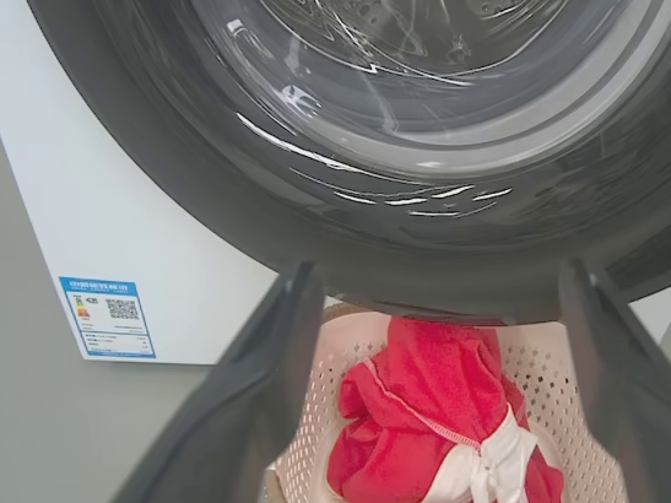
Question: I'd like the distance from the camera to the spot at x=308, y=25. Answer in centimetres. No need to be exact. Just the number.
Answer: 44

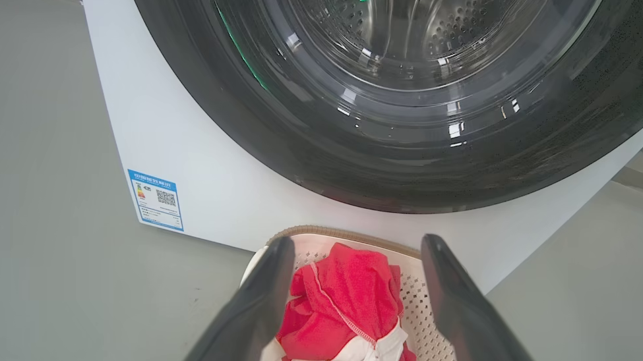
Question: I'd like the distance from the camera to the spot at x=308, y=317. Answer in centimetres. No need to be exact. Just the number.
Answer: 40

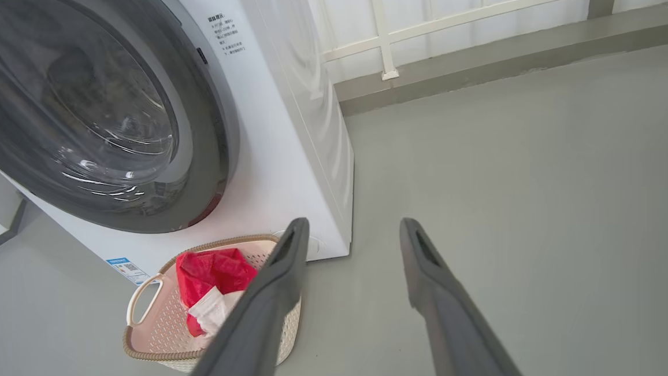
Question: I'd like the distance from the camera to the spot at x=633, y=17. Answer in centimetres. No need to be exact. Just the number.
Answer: 93

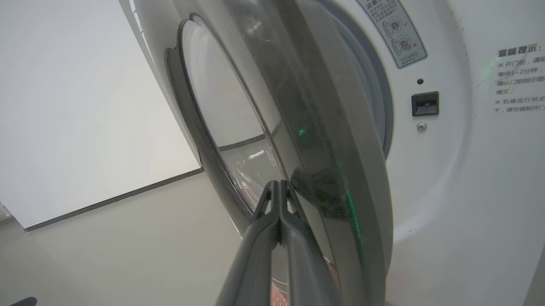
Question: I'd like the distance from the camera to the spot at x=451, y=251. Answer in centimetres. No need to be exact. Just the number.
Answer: 22

